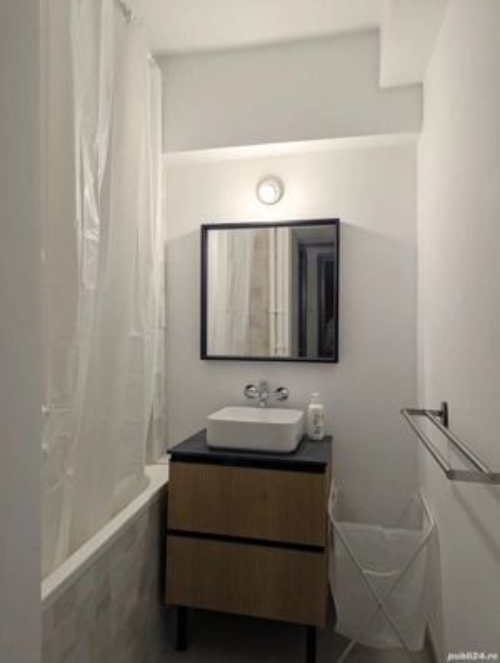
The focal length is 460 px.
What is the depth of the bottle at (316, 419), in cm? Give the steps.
Edge pixels: (316, 392), (315, 440)
Physical span ≈ 21.3 cm
Apparent span = sqrt((316 - 315)^2 + (440 - 392)^2) = 48 px
Distance from the camera = focal length * physical span / apparent span = 460 * 21.3 / 48 = 204.1 cm
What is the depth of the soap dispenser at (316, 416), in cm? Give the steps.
Edge pixels: (315, 392), (315, 440)
Physical span ≈ 21.3 cm
Apparent span = 440 - 392 = 48 px
Distance from the camera = focal length * physical span / apparent span = 460 * 21.3 / 48 = 204.1 cm
